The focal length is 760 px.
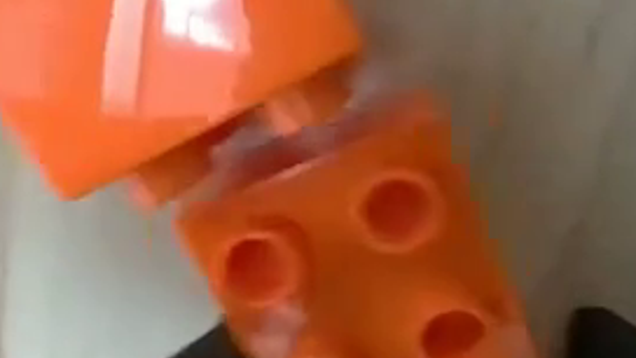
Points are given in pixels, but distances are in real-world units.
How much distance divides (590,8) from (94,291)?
0.070m

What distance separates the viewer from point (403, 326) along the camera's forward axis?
7.4 centimetres

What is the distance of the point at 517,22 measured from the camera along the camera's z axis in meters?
0.085

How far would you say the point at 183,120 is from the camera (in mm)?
59

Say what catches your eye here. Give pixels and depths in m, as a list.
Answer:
- smooth-faced orange block [155, 24]: 0.057 m
- orange brick [386, 260]: 0.072 m

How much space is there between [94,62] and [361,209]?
0.085 feet

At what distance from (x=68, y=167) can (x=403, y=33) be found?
0.041 metres

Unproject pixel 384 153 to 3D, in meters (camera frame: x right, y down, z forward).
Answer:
(0.006, -0.002, 0.068)

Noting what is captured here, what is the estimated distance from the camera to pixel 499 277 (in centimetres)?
7.3

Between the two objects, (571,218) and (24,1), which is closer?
(24,1)

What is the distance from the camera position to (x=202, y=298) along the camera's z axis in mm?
98

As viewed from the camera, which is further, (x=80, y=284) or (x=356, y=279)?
(x=80, y=284)

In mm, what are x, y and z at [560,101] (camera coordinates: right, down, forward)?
(28, -9, 87)

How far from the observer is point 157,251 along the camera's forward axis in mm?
96

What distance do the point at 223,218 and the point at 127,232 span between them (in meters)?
0.030

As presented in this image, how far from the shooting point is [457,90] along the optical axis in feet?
0.287

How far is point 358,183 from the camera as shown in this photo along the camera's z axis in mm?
68
